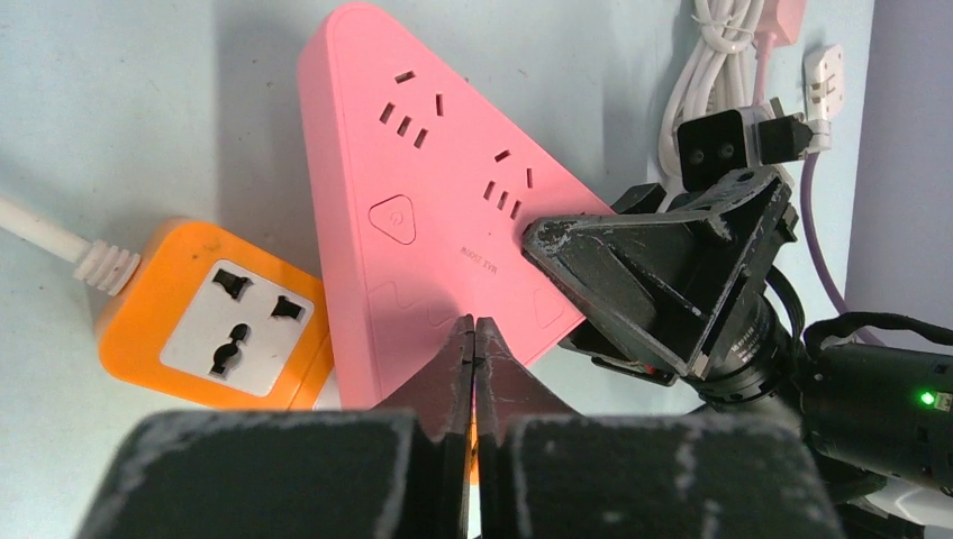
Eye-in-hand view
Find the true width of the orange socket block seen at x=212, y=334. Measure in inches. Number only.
2.6
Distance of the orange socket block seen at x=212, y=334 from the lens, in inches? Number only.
5.7
